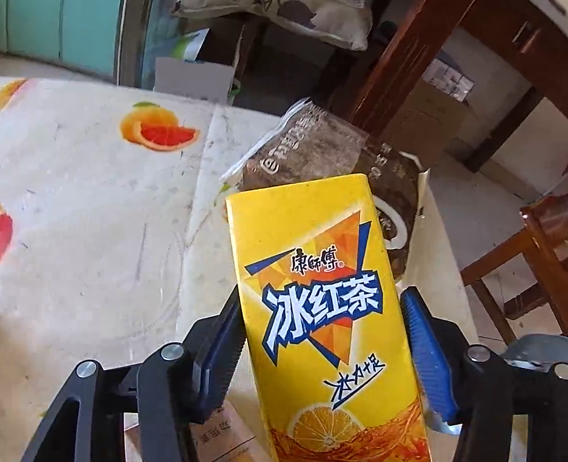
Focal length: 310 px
pixel (x=349, y=313) range from camera	4 inches
range pixel (x=505, y=281) to pixel (x=349, y=313)	48 inches
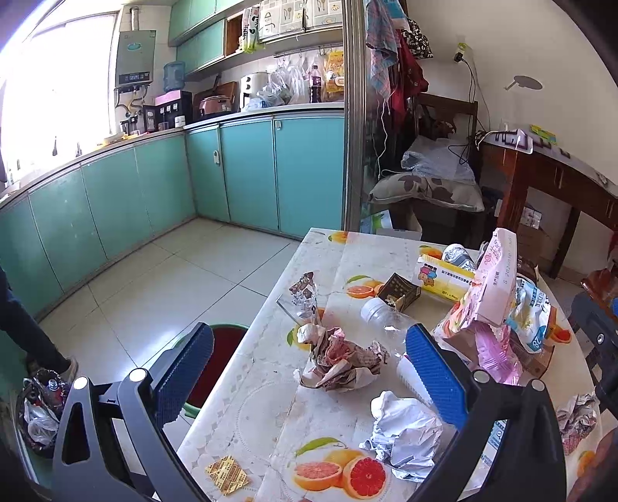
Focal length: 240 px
pixel (x=173, y=333) range from camera	31 inches
range pixel (x=270, y=415) to pixel (x=179, y=283)	42 inches
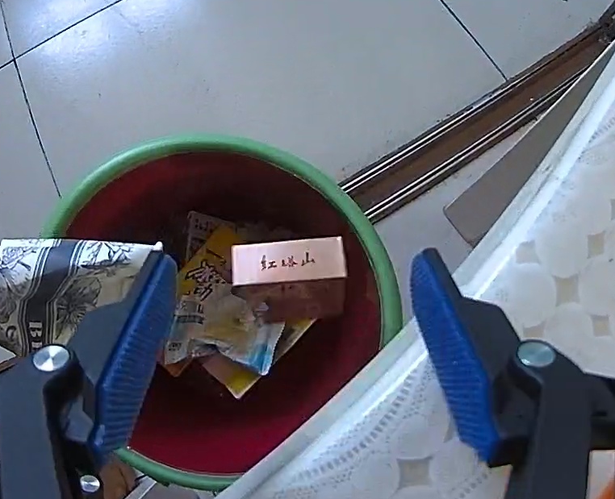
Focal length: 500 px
pixel (x=150, y=173) range from camera	13 inches
range pixel (x=439, y=194) to pixel (x=477, y=375)	21 inches
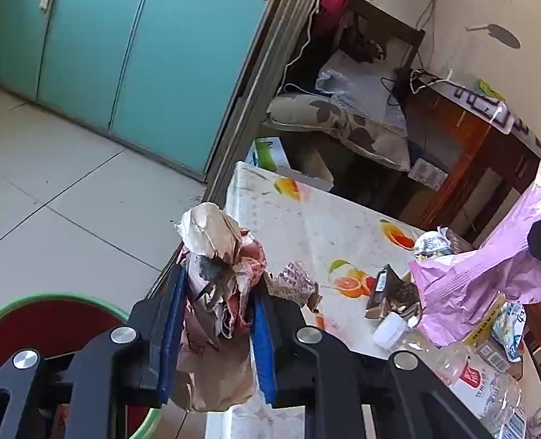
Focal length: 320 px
pixel (x=324, y=241) range from camera	15 inches
range pixel (x=19, y=55) to pixel (x=233, y=31)	39 inches
